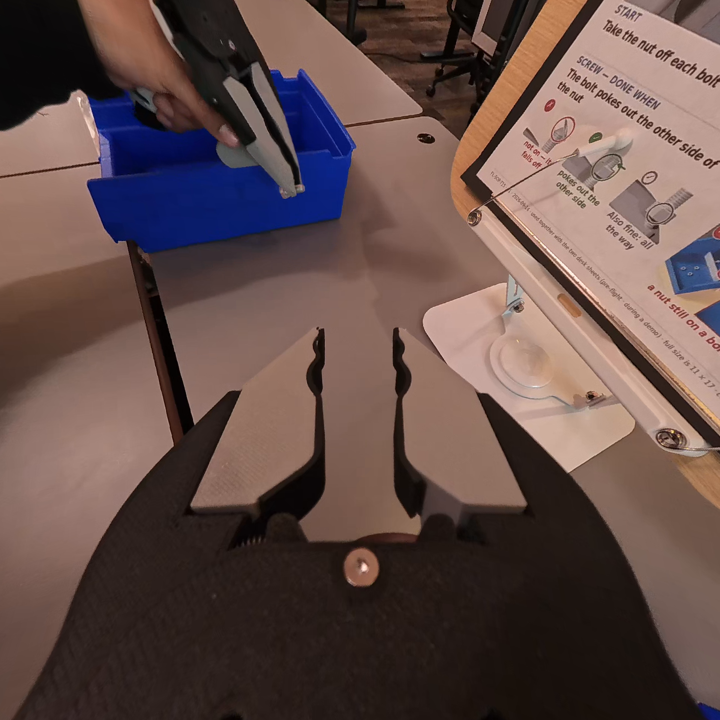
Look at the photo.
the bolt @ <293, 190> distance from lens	31 centimeters.
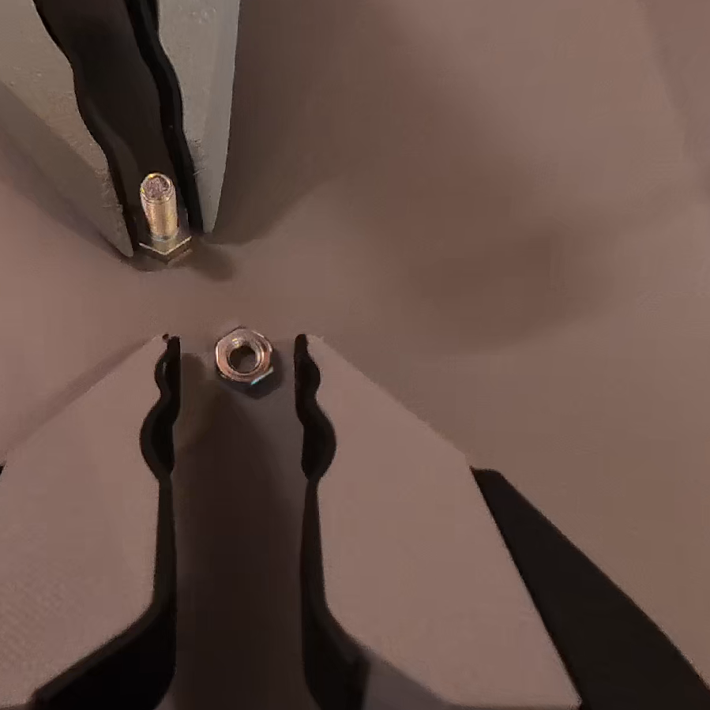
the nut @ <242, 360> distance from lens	16 centimeters.
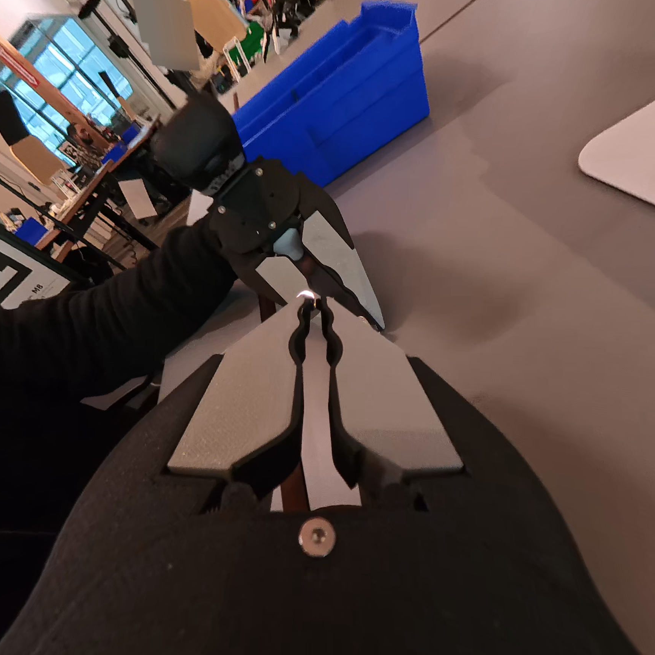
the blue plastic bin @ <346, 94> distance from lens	34 centimeters.
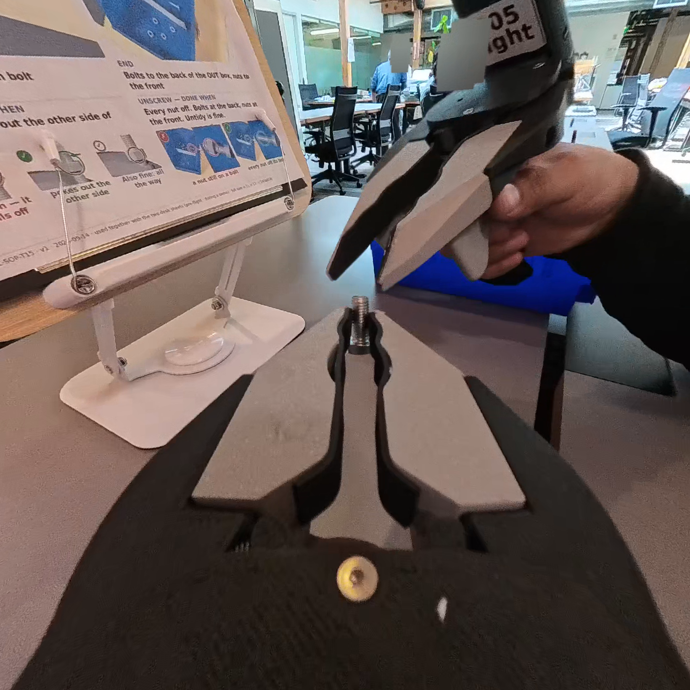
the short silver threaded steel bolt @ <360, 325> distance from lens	14 centimeters.
